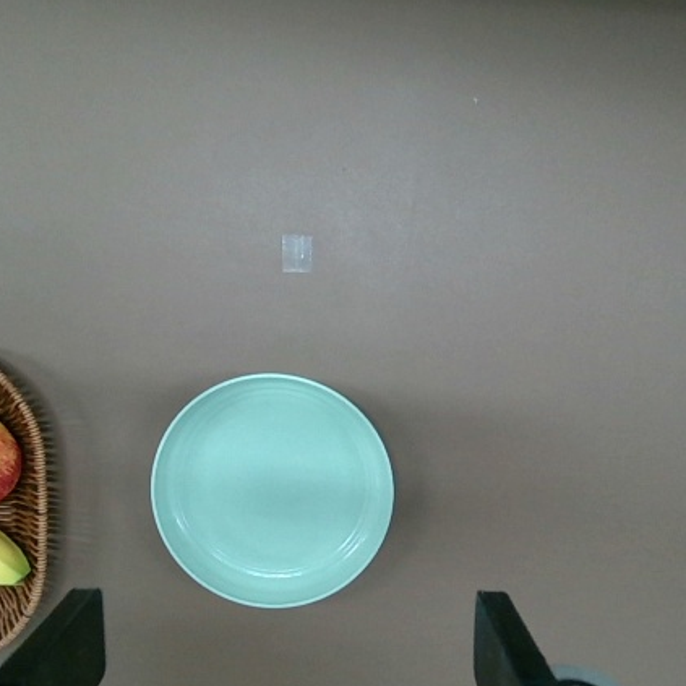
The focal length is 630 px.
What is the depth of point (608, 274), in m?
0.508
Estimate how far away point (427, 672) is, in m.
0.550
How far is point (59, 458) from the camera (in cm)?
53.7
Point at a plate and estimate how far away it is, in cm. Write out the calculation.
Pixel: (273, 480)
Edge pixels: (151, 490), (393, 490)
Size in pixels = 393 − 151 = 242 px
Real size ≈ 19.8 cm
Distance from the camera = focal length × real size ÷ size in pixels = 630 × 19.8 ÷ 242 = 51.5 cm
